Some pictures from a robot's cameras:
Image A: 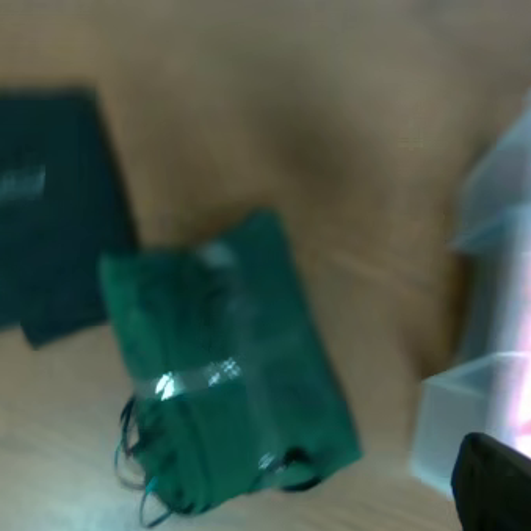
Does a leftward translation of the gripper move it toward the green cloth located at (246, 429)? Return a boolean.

false

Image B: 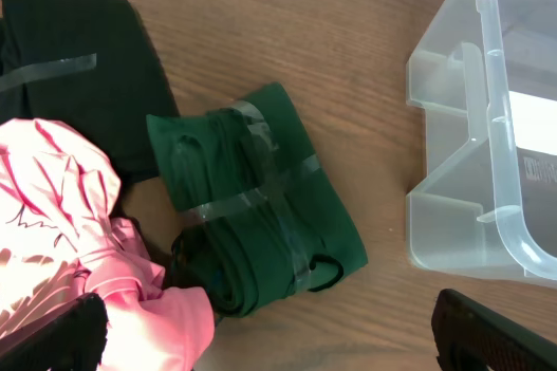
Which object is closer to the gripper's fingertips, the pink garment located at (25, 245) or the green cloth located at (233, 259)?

the green cloth

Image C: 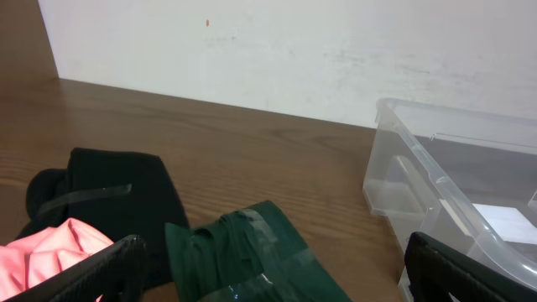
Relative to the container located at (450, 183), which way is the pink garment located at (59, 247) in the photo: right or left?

left

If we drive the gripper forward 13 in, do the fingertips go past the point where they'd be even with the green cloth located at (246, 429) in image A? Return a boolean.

true

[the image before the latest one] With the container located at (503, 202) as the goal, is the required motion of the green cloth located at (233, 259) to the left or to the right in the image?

right

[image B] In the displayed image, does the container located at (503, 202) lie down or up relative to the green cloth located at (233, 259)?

up

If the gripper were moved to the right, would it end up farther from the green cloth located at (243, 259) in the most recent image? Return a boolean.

true

